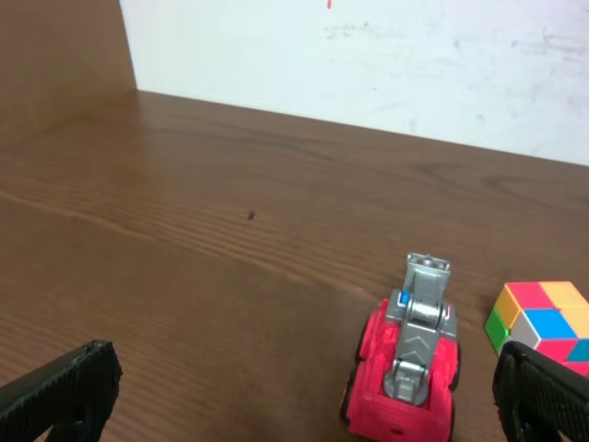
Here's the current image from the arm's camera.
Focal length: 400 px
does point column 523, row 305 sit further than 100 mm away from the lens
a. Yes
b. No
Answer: a. Yes
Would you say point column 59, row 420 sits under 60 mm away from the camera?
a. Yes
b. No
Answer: b. No
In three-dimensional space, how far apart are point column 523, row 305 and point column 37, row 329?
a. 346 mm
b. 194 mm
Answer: a. 346 mm
